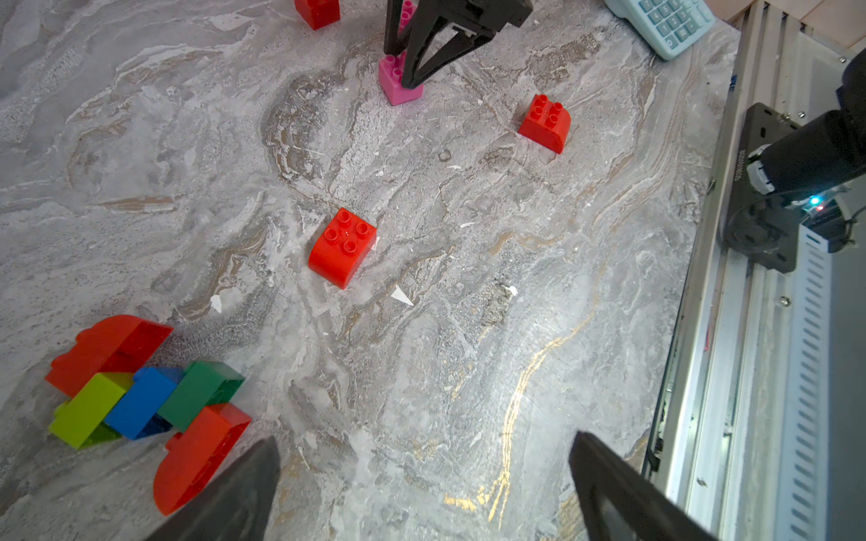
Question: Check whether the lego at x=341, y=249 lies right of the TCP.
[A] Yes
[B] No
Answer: B

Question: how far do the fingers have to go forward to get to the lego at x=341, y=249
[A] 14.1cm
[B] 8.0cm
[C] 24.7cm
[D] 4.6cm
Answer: A

